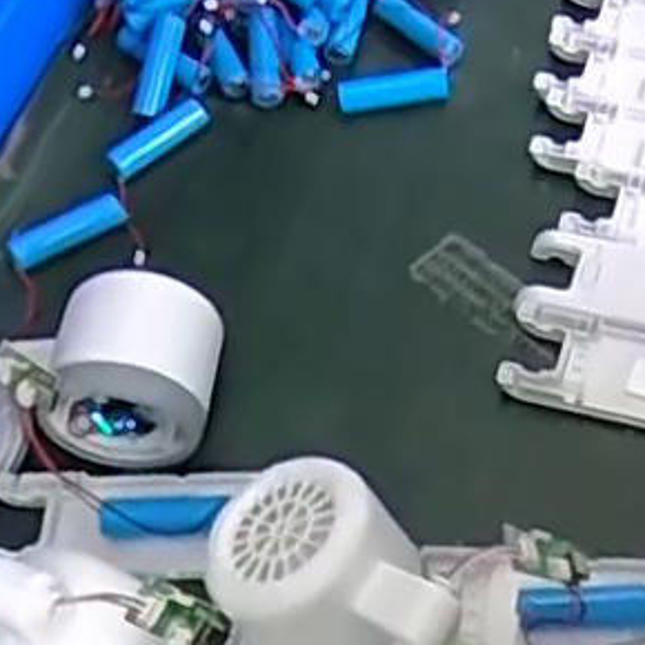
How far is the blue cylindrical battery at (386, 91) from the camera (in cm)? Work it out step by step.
Edge pixels: (337, 98), (449, 81)
Real size ~ 5.1 cm
Size in pixels = sqrt((449 - 337)**2 + (98 - 81)**2) = 113 px
Focal length ~ 1270 px
Depth = focal length * real size / size in pixels = 1270 * 5.1 / 113 = 57.3 cm
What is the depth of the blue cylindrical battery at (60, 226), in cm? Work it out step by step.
Edge pixels: (10, 257), (122, 203)
Real size ~ 5.2 cm
Size in pixels = sqrt((122 - 10)**2 + (257 - 203)**2) = 124 px
Depth = focal length * real size / size in pixels = 1270 * 5.2 / 124 = 53.3 cm
